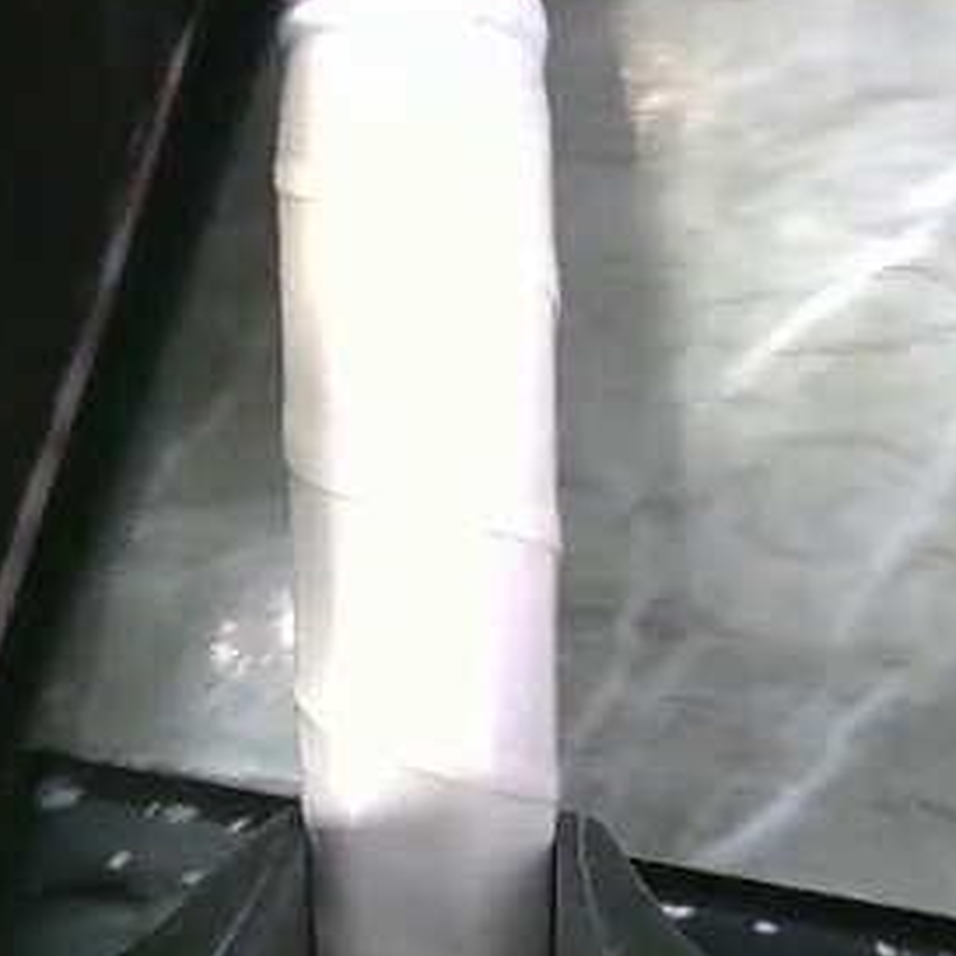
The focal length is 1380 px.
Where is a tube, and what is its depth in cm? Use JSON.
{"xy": [411, 159], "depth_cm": 12.0}
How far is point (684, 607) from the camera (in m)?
0.16
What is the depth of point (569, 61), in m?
0.15
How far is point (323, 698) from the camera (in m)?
0.13
